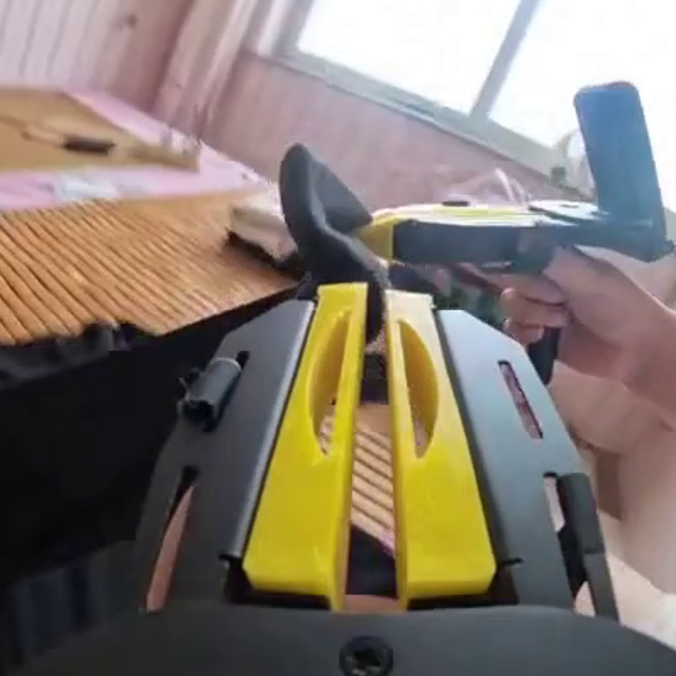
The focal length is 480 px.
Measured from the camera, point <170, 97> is 202 cm away.
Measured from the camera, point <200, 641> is 5 cm away.
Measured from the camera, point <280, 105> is 205 cm away.
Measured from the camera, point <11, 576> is 36 cm away.
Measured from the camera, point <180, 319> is 83 cm away.
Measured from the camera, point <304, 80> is 199 cm away.
